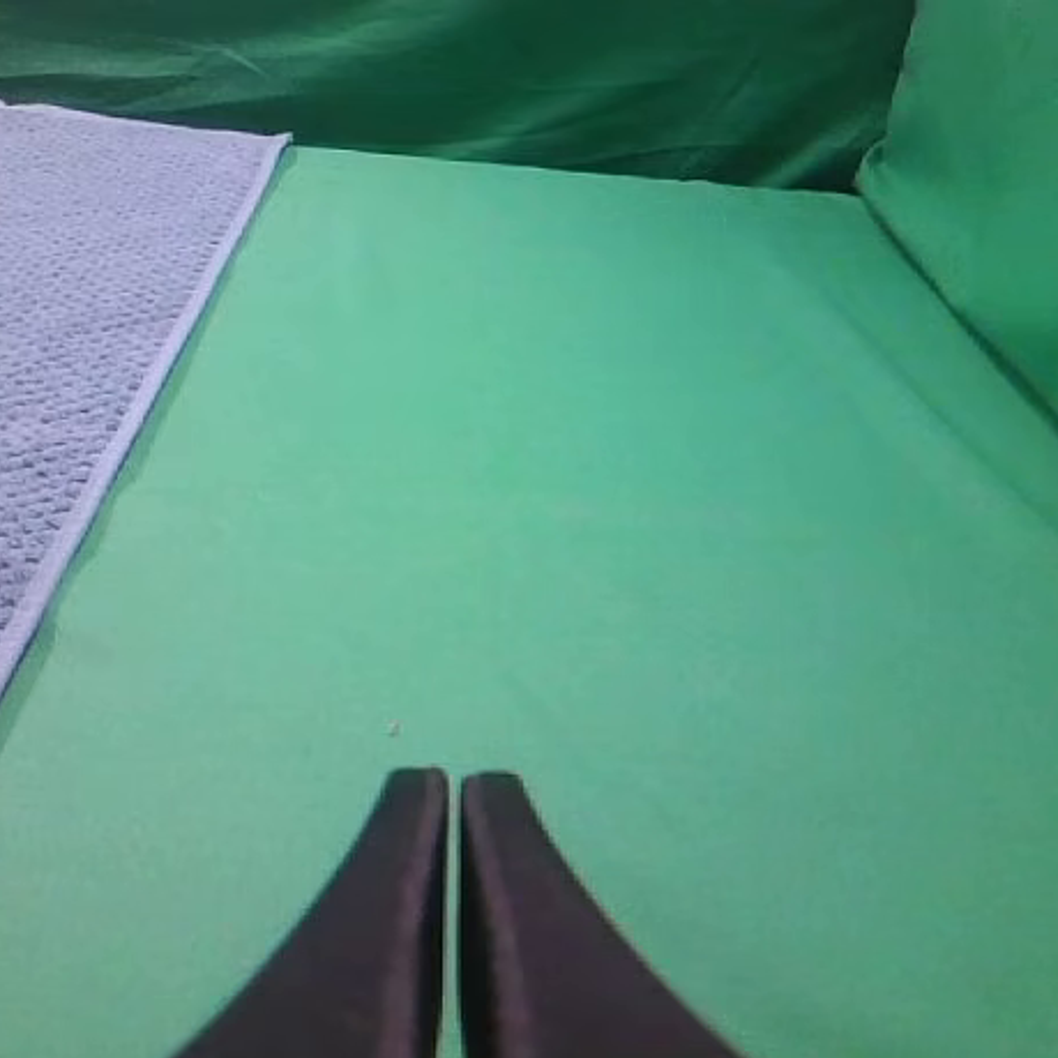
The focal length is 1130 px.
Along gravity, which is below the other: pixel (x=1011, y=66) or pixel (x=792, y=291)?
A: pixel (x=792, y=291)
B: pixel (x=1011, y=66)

A

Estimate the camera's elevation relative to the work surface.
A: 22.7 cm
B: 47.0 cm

A

